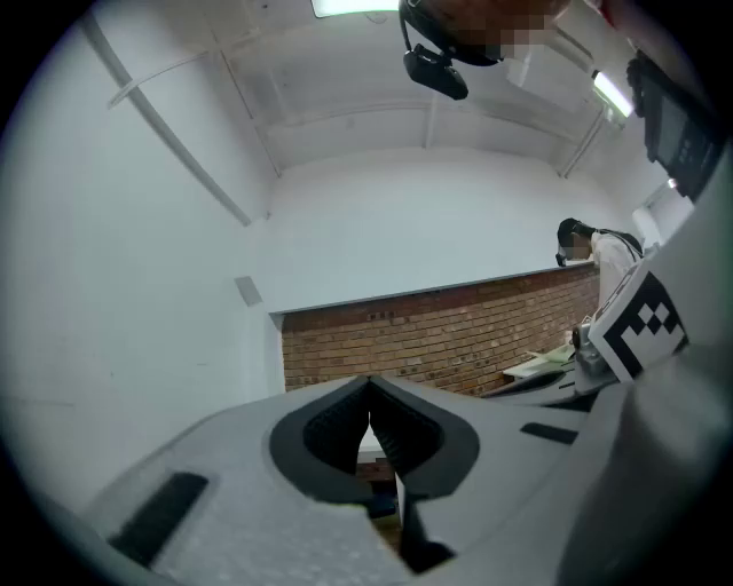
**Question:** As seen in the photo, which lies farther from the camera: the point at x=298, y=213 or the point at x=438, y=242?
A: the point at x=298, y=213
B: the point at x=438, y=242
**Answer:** A: the point at x=298, y=213

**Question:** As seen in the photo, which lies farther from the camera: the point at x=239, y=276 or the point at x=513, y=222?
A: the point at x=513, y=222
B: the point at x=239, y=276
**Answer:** A: the point at x=513, y=222

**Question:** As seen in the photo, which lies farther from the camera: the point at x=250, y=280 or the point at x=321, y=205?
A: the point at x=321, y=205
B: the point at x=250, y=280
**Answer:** A: the point at x=321, y=205

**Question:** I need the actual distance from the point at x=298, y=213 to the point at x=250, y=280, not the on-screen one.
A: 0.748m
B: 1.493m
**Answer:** A: 0.748m

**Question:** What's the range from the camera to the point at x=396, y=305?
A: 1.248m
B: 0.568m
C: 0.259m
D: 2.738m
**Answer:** A: 1.248m

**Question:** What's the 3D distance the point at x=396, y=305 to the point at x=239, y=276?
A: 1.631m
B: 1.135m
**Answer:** B: 1.135m

